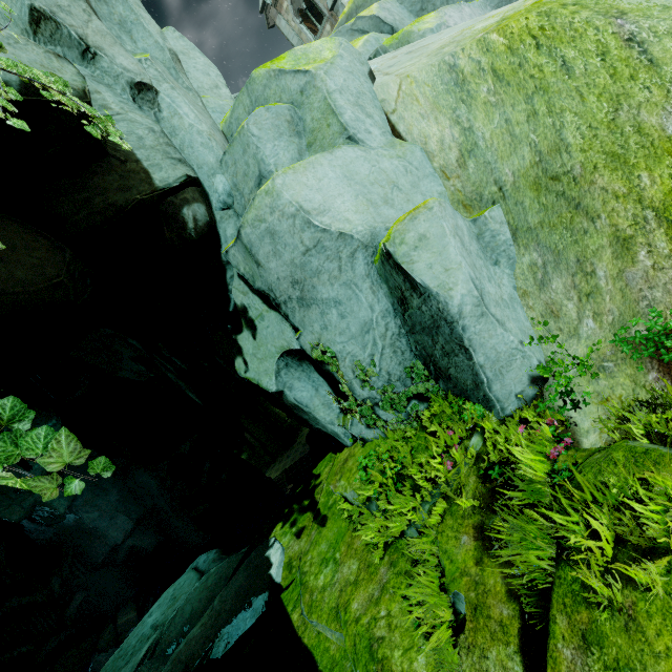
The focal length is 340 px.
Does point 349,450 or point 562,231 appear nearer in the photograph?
point 562,231

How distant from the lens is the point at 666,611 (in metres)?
1.90

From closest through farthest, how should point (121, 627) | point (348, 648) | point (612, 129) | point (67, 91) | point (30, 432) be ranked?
point (30, 432), point (67, 91), point (612, 129), point (348, 648), point (121, 627)

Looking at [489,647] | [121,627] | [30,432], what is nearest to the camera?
[30,432]

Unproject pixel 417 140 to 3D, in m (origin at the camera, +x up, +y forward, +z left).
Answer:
(3.04, 5.21, -1.26)

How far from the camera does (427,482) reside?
4.57m

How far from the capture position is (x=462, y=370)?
4.60 m

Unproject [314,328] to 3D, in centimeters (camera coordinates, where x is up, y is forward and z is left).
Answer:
(12, 532, 34)

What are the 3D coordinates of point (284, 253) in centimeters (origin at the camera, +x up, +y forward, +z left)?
(119, 484, 75)

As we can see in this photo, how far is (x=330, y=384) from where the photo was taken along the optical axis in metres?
6.53

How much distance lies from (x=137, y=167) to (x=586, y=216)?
574 cm

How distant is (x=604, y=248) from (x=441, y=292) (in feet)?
6.23

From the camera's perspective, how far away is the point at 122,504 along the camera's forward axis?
61.9 ft

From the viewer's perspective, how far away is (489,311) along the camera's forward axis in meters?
4.11

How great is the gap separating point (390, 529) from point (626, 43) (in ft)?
20.6

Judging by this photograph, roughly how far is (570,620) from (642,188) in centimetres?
413

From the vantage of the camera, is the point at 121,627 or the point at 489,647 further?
the point at 121,627

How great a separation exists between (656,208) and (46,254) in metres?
6.50

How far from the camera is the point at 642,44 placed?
11.9 ft

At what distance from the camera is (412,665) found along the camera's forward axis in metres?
3.38

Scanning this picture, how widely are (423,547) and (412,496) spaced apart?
1493 mm

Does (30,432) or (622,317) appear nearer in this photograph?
(30,432)

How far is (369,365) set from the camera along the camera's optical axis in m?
5.31
